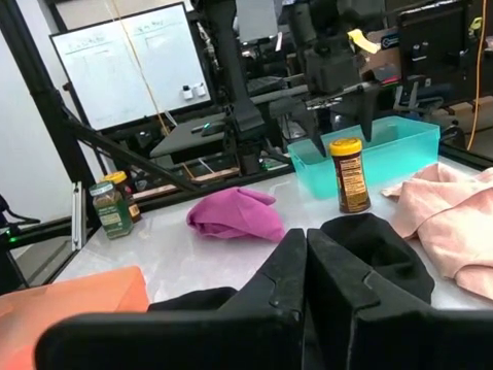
The overall length of the green-lidded spice jar near [110, 204] works out to 109 mm.
The yellow lid near [346, 146] is at a depth of 451 mm.
From the look of it, the green-lidded spice jar near [110, 204] is 639 mm from the camera.
